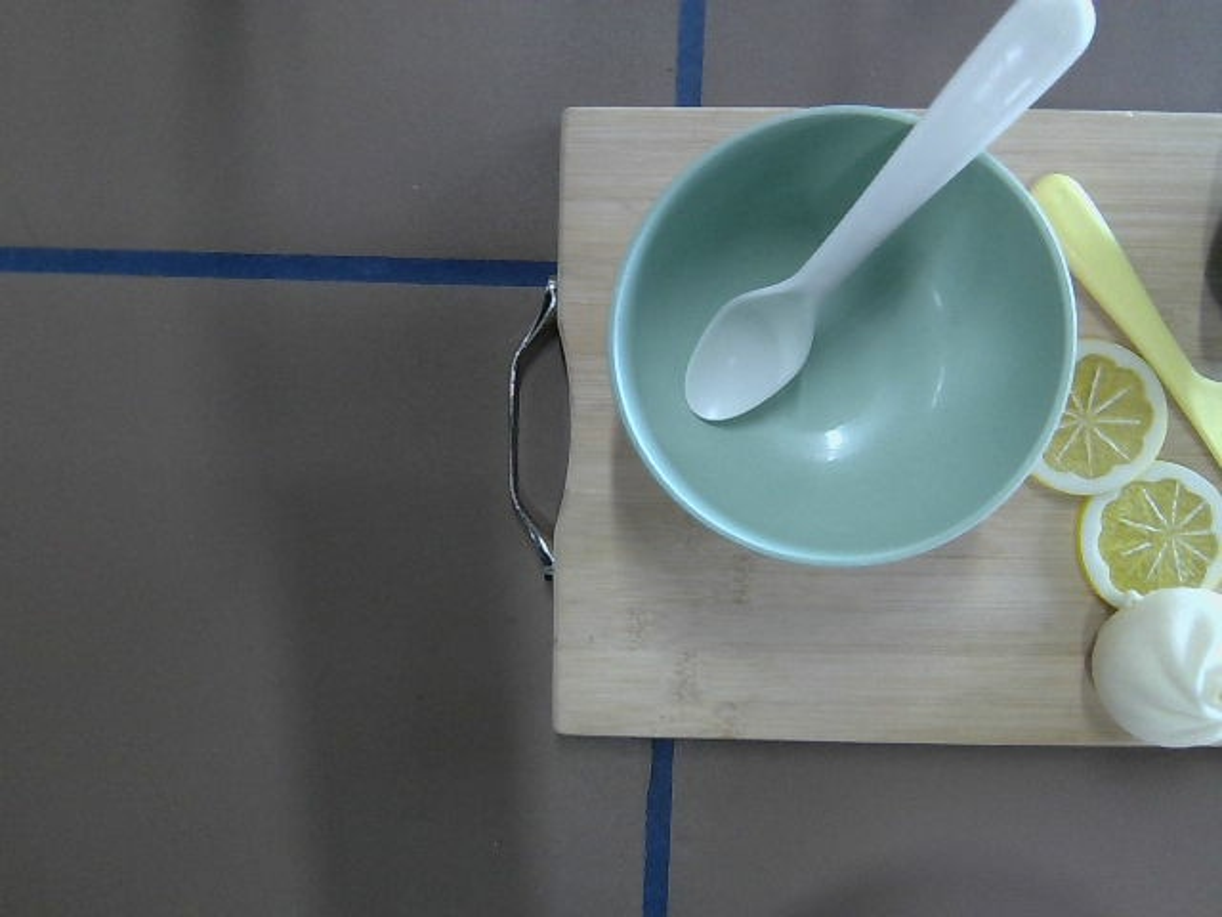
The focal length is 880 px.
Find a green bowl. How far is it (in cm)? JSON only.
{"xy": [919, 415], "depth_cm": 30.3}
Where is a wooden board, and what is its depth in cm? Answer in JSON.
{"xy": [690, 635], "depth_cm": 34.2}
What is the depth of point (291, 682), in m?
0.358
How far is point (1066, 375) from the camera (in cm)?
25.9
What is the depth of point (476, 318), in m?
0.350
